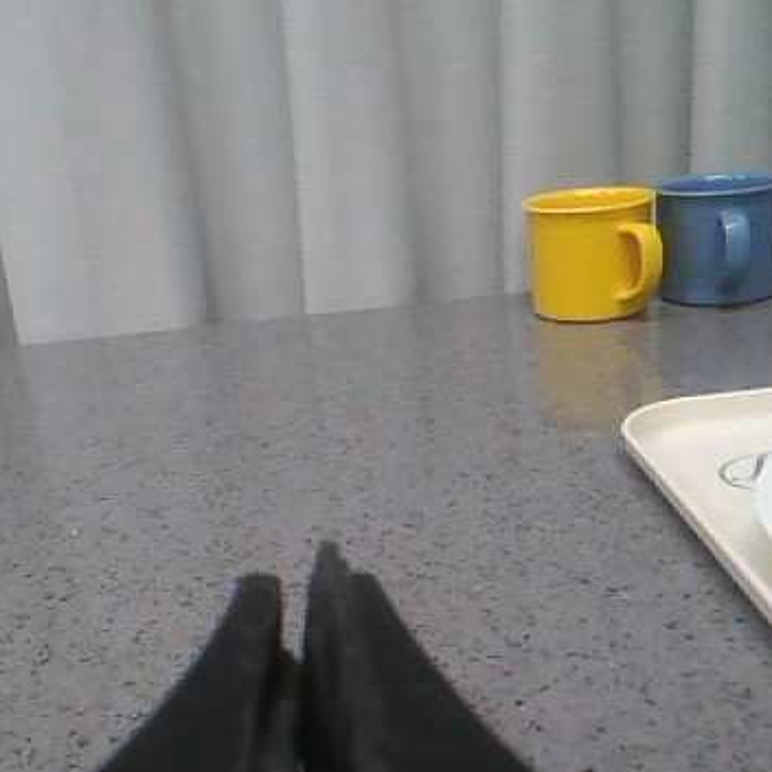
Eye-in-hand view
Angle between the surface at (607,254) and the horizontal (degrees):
87°
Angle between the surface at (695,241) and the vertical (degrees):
0°
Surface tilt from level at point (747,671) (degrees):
0°
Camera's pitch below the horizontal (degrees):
18°
